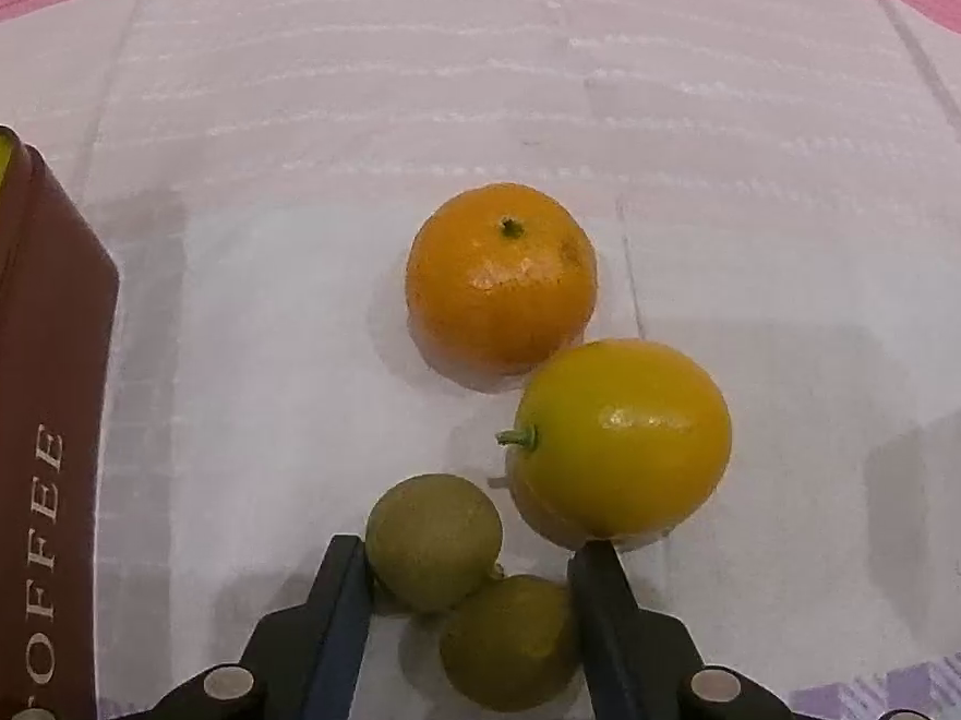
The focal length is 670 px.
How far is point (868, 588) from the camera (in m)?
0.120
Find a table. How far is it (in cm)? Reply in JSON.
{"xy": [740, 134], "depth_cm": 16.8}
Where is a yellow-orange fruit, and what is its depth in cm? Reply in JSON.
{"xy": [620, 440], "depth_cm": 10.1}
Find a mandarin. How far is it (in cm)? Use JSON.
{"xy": [502, 276], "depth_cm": 11.7}
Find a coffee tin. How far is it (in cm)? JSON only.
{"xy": [31, 429], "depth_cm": 10.4}
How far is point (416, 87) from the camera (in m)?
0.173
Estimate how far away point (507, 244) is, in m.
0.118
